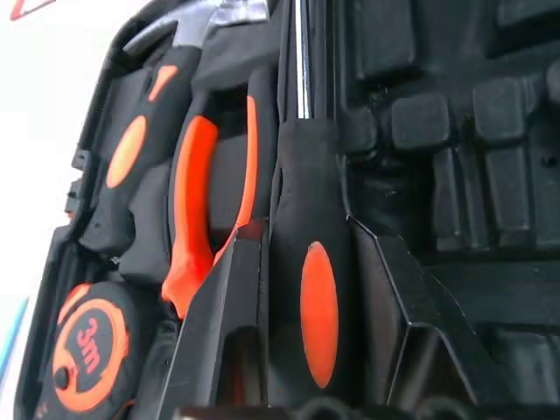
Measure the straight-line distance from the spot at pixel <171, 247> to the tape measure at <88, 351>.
Between the spot at pixel <171, 247> and the tape measure at <88, 351>, the distance is 5.3 cm.

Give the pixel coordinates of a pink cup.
I can't spot any pink cup.

